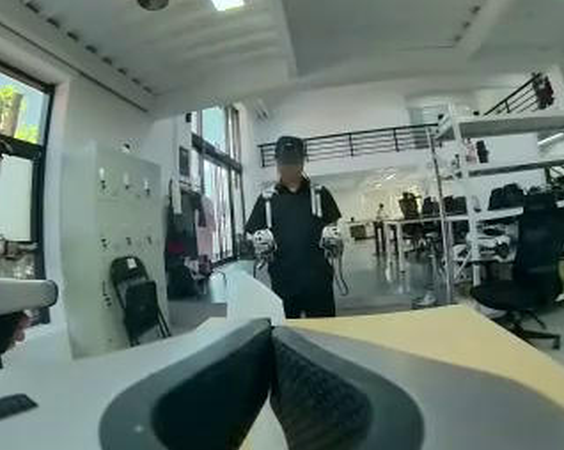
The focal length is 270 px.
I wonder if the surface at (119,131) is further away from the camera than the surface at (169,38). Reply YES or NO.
YES
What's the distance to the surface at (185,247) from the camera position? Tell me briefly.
I'd say 313 centimeters.
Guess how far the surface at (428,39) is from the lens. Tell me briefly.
Maybe 213 centimeters.
